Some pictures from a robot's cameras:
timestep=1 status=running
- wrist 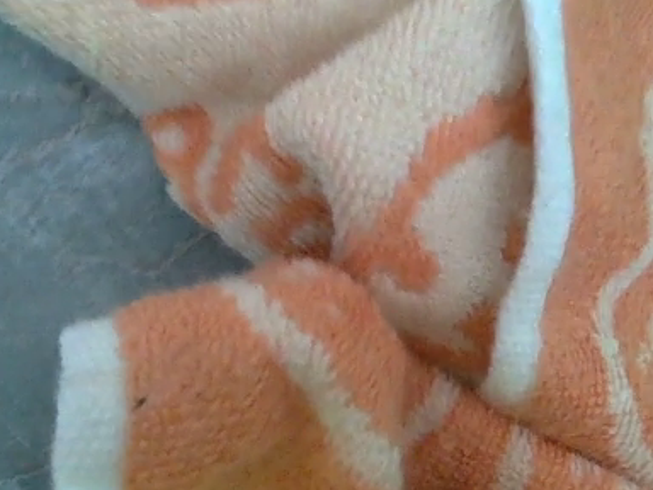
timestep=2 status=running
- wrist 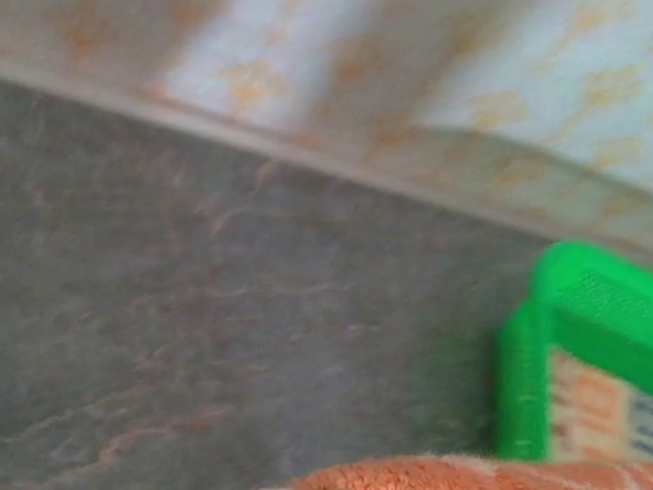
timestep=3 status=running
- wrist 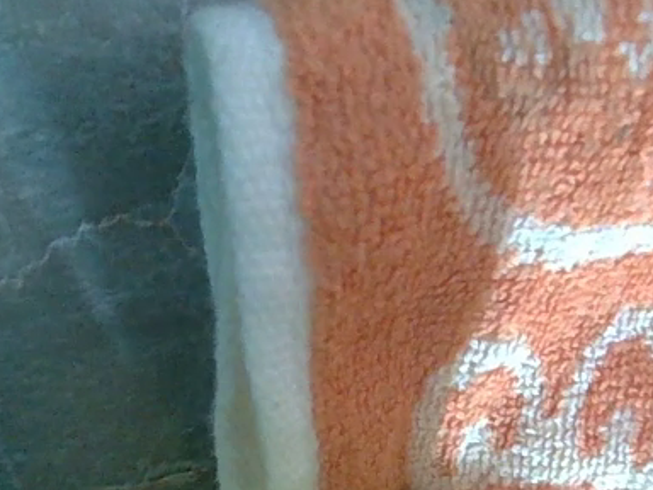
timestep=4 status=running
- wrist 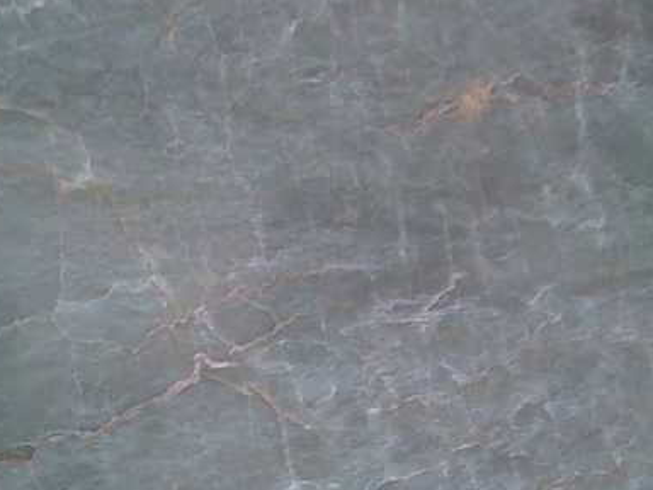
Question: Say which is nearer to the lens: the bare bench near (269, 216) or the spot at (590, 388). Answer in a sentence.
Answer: Measured from the camera, the closer of the bare bench near (269, 216) and the spot at (590, 388) is the bare bench near (269, 216).

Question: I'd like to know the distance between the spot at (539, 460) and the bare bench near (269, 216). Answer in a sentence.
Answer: A string stretched from the spot at (539, 460) to the bare bench near (269, 216) would measure 15.1 cm.

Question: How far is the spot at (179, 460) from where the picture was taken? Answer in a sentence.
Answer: The estimated depth of the spot at (179, 460) from the camera is 20.1 cm.

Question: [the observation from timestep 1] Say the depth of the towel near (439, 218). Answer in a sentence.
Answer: Relative to the camera, the towel near (439, 218) sits at a depth of 7.9 cm.

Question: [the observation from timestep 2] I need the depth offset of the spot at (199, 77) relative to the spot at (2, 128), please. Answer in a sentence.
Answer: Taking the spot at (2, 128) as the reference, the spot at (199, 77) is farther away by 8.0 cm.

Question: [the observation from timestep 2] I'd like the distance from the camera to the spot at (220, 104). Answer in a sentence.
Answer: Seen from the camera, the spot at (220, 104) lies at a depth of 60.3 cm.

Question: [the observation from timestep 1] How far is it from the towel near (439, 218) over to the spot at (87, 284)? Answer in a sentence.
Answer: As the crow flies, the towel near (439, 218) to the spot at (87, 284) is 5.8 cm.

